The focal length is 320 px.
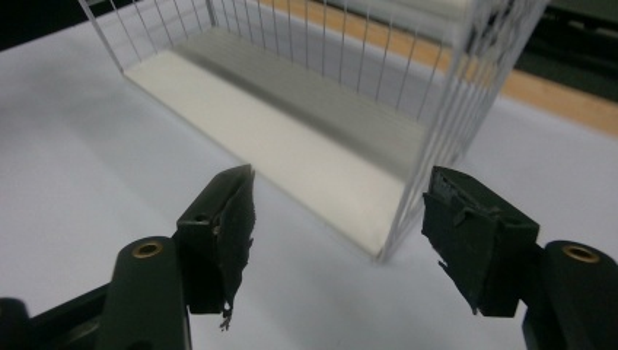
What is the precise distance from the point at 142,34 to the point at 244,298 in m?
0.454

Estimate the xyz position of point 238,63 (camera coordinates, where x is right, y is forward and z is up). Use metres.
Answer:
(-0.091, 0.412, 0.145)

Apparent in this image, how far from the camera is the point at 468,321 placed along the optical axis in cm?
22.5

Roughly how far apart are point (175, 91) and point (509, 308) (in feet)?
1.284

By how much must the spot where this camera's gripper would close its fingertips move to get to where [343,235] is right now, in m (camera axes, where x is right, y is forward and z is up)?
(0.020, 0.149, -0.044)

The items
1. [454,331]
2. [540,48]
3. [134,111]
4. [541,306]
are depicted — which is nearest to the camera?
[541,306]

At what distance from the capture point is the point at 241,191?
8.5 cm

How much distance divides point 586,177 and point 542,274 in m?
0.325

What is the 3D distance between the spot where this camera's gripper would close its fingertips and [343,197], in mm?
169

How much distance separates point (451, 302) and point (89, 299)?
0.237m

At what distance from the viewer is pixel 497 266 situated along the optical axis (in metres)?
0.070

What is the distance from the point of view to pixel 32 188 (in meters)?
0.311

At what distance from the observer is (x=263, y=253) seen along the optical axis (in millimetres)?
262

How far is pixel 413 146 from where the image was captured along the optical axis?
1.029 feet

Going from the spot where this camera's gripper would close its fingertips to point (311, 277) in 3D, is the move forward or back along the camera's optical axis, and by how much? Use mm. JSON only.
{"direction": "forward", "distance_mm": 135}

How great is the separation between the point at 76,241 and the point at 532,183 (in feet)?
1.371

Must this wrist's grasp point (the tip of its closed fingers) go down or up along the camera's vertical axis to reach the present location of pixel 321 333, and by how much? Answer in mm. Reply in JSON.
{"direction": "down", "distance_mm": 106}

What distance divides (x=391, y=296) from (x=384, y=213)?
6.6 cm

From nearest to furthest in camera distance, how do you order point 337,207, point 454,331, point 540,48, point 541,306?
point 541,306 → point 454,331 → point 337,207 → point 540,48

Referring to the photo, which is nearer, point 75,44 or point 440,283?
point 440,283

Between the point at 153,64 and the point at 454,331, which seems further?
the point at 153,64

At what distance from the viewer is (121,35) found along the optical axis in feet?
1.614

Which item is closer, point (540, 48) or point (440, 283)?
point (440, 283)

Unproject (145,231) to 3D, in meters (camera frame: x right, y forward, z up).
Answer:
(-0.144, 0.277, -0.050)

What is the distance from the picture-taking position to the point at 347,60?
408mm

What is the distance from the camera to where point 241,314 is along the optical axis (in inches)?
9.16

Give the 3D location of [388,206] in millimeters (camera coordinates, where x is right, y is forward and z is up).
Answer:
(68, 272, -27)
